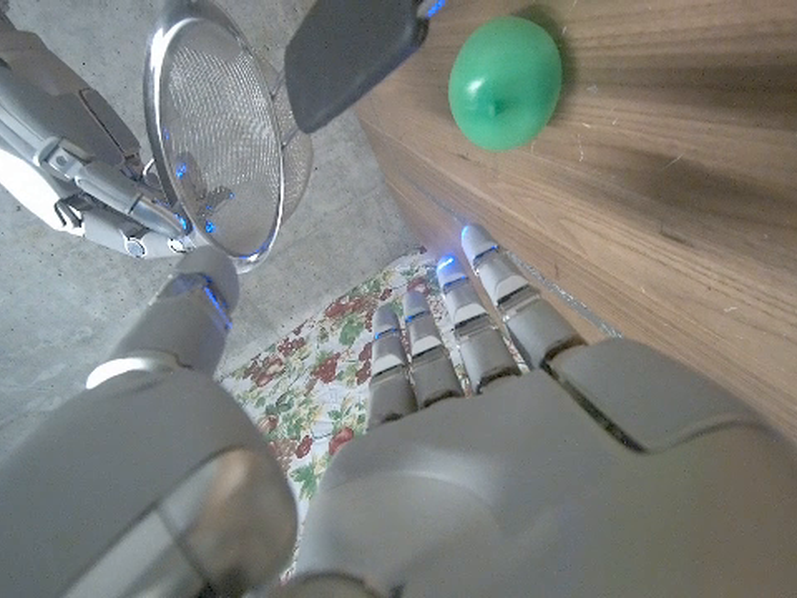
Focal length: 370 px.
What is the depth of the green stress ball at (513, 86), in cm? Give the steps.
True size ≈ 6.3 cm
Endpoints: (454, 67), (555, 100)
Size in pixels = sqrt((555 - 454)^2 + (100 - 67)^2) = 106 px
Distance from the camera = focal length * true size / size in pixels = 370 * 6.3 / 106 = 22.0 cm
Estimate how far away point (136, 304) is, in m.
0.932
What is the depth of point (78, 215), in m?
0.255
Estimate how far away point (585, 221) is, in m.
0.298
